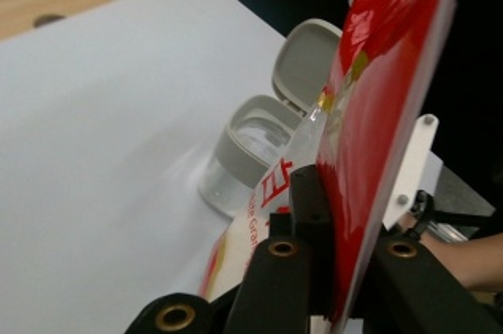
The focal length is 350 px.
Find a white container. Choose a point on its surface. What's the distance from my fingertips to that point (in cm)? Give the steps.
Where the fingertips would meet: pixel (316, 196), depth ≈ 11.2 cm
White container: pixel (264, 122), depth ≈ 32.5 cm
Forward = object depth − fingertip depth = 32.5 − 11.2 = 21.3 cm
Right of the fingertips ≈ -3.0 cm
Down from the fingertips ≈ -6.6 cm
Straight-line distance = √(forward² + right² + down²) = √(21.3² + (-3.0)² + (-6.6)²) = 22.5 cm
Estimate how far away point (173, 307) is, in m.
0.061
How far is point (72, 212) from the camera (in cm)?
29.1
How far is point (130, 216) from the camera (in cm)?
31.1
